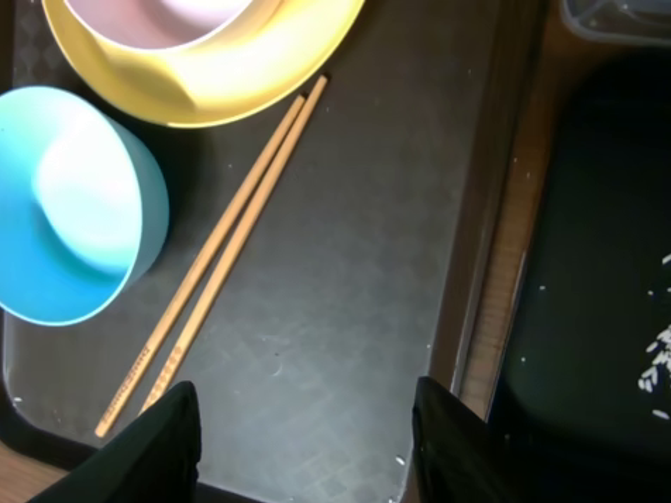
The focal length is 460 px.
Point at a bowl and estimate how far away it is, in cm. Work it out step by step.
Position in the image: (147, 26)
Endpoints: (85, 26), (260, 26)
Apparent size = 260 - 85 = 175 px
True size ≈ 8.2 cm
Depth = focal length · true size / apparent size = 460 · 8.2 / 175 = 21.6 cm
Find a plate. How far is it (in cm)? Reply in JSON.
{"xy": [199, 86], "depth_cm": 24.7}
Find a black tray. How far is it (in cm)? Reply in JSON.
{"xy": [650, 168], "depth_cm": 19.9}
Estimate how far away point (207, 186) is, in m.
0.256
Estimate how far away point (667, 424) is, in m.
0.208
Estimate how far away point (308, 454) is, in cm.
25.9
